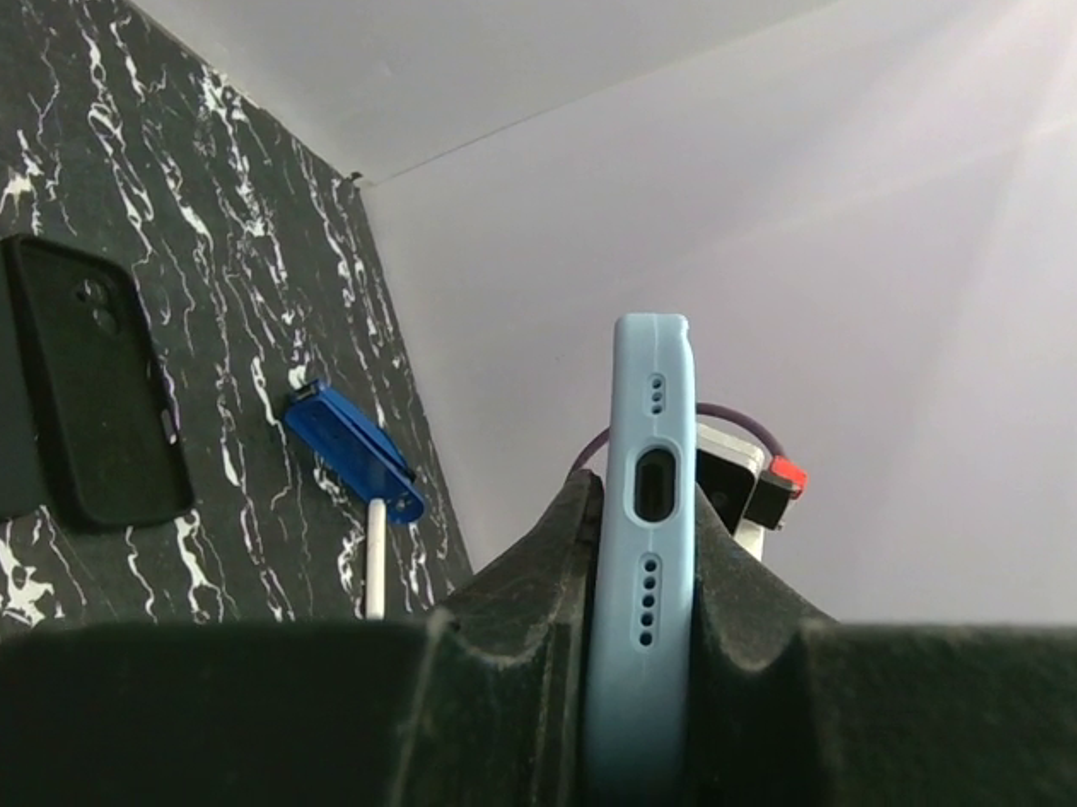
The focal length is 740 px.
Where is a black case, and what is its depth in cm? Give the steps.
Location: (110, 447)
Edges: (64, 246), (128, 523)
Span in pixels = √((128 − 64)² + (523 − 246)²) = 284 px
True span ≈ 15.2 cm
Depth = focal length × true span ÷ span in pixels = 740 × 15.2 ÷ 284 = 39.6 cm
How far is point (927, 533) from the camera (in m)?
0.765
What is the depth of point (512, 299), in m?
0.862
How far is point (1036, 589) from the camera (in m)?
0.743
